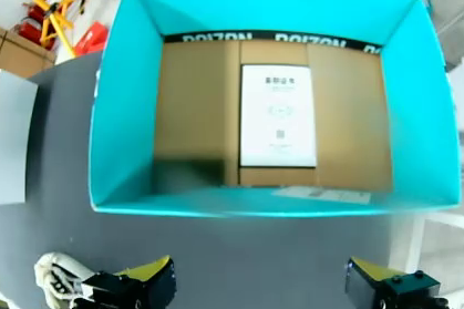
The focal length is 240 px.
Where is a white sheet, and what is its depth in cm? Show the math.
Location: (277, 115)
Opposite edges: (240, 115), (313, 116)
Size in the image = sqrt((313 - 240)^2 + (116 - 115)^2) = 73 px
Real size: about 11.2 cm
Depth = focal length * real size / size in the image = 240 * 11.2 / 73 = 36.8 cm
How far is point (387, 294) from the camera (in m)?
0.068
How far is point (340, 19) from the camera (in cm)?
27.5
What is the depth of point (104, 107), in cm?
20.5
